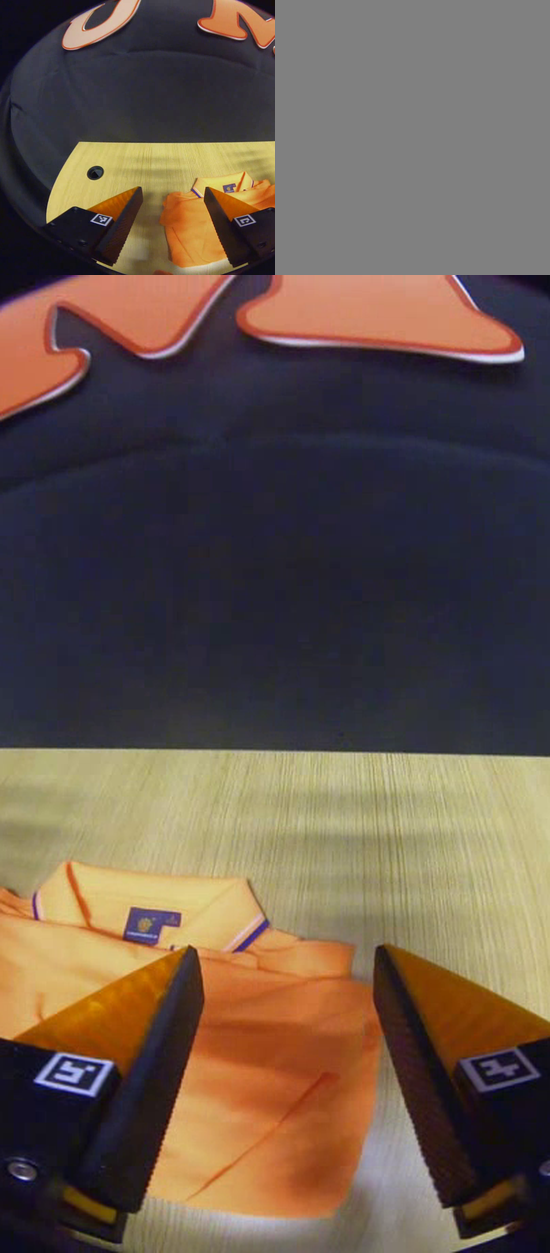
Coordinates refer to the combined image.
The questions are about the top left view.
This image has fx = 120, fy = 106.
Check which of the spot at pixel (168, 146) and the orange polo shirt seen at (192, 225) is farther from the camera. Looking at the spot at pixel (168, 146) and the orange polo shirt seen at (192, 225), the one further back is the spot at pixel (168, 146).
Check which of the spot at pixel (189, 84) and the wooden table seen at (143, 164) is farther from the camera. Looking at the spot at pixel (189, 84) and the wooden table seen at (143, 164), the one further back is the wooden table seen at (143, 164).
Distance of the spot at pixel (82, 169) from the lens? Relative to the camera, the spot at pixel (82, 169) sits at a depth of 36.6 cm.
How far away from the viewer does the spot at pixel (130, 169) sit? Relative to the camera, the spot at pixel (130, 169) sits at a depth of 34.1 cm.
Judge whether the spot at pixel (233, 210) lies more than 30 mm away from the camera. yes
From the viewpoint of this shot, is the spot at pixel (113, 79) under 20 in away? yes
